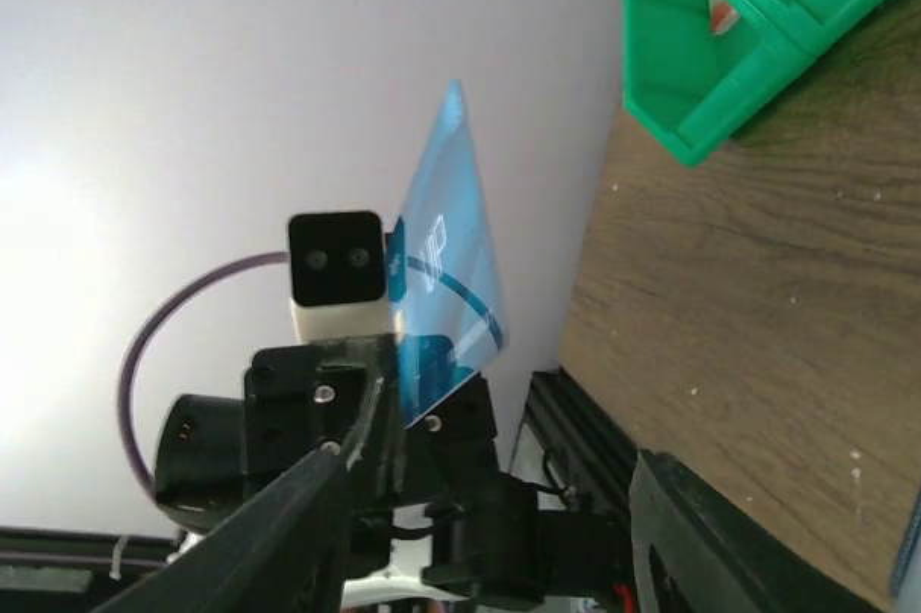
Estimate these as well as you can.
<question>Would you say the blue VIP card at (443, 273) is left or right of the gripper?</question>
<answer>left</answer>
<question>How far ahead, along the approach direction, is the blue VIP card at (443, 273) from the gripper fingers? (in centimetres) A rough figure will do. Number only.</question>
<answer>4</answer>
